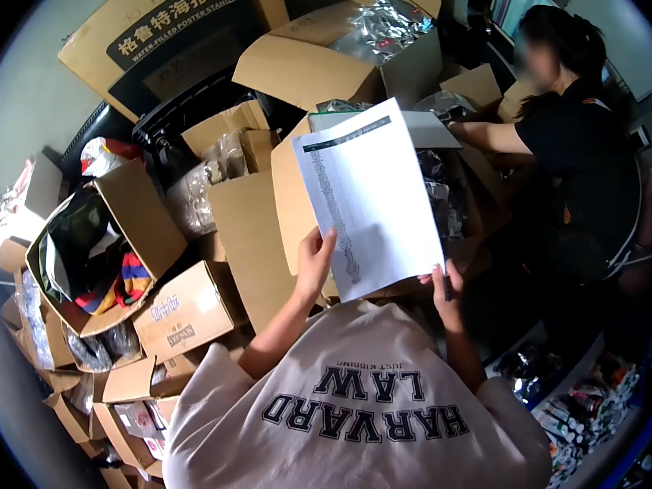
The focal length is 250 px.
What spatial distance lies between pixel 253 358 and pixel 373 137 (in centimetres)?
39.6

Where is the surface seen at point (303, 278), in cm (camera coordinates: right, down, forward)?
(-3.4, 5.2, 37.9)

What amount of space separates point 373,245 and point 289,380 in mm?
264

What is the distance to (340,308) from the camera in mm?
414

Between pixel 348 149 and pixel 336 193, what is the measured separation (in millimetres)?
79

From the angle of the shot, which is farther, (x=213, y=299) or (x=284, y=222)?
(x=213, y=299)

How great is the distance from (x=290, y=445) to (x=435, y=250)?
34.4 cm

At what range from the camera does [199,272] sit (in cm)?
66.6

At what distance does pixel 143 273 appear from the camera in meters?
0.669

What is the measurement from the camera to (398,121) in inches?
13.38

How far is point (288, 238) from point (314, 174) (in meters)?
0.189

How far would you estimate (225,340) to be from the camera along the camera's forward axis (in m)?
0.798

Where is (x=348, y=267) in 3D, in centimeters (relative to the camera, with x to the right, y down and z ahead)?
(3.7, 3.7, 40.8)

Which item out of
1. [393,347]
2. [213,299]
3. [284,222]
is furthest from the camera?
[213,299]

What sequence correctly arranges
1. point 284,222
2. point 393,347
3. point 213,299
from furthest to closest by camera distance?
point 213,299, point 284,222, point 393,347

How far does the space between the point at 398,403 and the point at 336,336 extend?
0.503ft

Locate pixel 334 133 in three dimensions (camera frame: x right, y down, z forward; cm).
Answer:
(1.3, -19.4, 41.2)

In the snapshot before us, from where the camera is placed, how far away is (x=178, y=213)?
744 millimetres

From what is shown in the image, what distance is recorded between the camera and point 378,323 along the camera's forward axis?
408 mm

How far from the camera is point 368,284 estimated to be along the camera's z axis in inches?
16.30

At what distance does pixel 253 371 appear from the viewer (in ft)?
1.071

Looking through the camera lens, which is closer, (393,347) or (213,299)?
(393,347)
